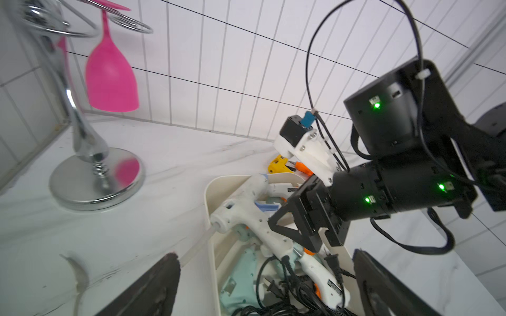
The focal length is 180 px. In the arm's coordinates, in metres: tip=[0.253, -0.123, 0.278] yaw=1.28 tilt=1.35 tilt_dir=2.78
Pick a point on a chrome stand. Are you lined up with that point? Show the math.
Chrome stand: pixel (101, 176)
Where the gripper would land if lowered straight down: below the image
Offset right in the image ≈ -0.252 m
Offset up in the image ≈ 0.210 m
Image right, in the arm's axes = (cos(yaw), sin(yaw)) = (cos(1.28), sin(1.28)) = (0.287, 0.958)
Image up, in the arm's axes = (-sin(yaw), cos(yaw)) = (-0.958, 0.287)
Move = offset right × image right + offset up × image up = -0.252 × (0.287, 0.958) + 0.210 × (-0.958, 0.287) = (-0.274, -0.181) m
Target = tip + move = (0.253, -0.123) + (-0.274, -0.181) = (-0.021, -0.304) m
Length of the move = √((-0.274)² + (-0.181)²) = 0.328 m
Lined up (within 0.02 m)? 0.328 ≥ 0.02, so no
